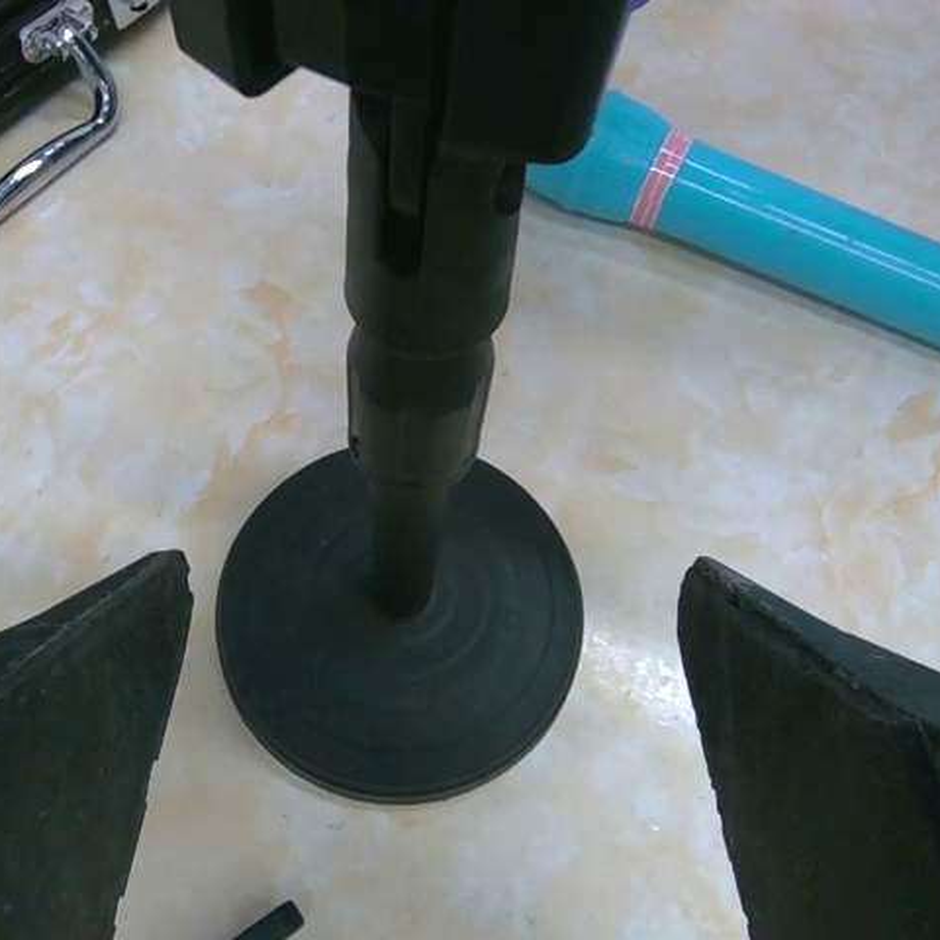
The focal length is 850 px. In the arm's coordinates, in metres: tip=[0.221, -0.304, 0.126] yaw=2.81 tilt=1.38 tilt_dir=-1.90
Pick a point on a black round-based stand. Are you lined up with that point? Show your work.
Black round-based stand: at (390, 704)
Spot straight below the gripper: (424, 580)
Error right in the image ≈ -0.010 m
Error up in the image ≈ 0.003 m
Image right, in the arm's axes = (cos(yaw), sin(yaw)) = (cos(2.81), sin(2.81)) = (-0.946, 0.326)
Image up, in the arm's axes = (-sin(yaw), cos(yaw)) = (-0.326, -0.946)
Move = error right · image right + error up · image up = -0.010 · (-0.946, 0.326) + 0.003 · (-0.326, -0.946) = (0.008, -0.006) m
Target = tip + move = (0.221, -0.304) + (0.008, -0.006) = (0.229, -0.310) m
Distance to move = √(0.008² + (-0.006)²) = 0.010 m
Lined up (within 0.02 m)? 0.010 < 0.02, so yes
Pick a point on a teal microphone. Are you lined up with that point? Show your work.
Teal microphone: at (651, 177)
Spot straight below the gripper: (424, 580)
Error right in the image ≈ 0.081 m
Error up in the image ≈ 0.186 m
Image right, in the arm's axes = (cos(yaw), sin(yaw)) = (cos(2.81), sin(2.81)) = (-0.946, 0.326)
Image up, in the arm's axes = (-sin(yaw), cos(yaw)) = (-0.326, -0.946)
Move = error right · image right + error up · image up = 0.081 · (-0.946, 0.326) + 0.186 · (-0.326, -0.946) = (-0.137, -0.150) m
Target = tip + move = (0.221, -0.304) + (-0.137, -0.150) = (0.084, -0.454) m
Distance to move = √((-0.137)² + (-0.150)²) = 0.203 m
Lined up (within 0.02 m)? 0.203 ≥ 0.02, so no
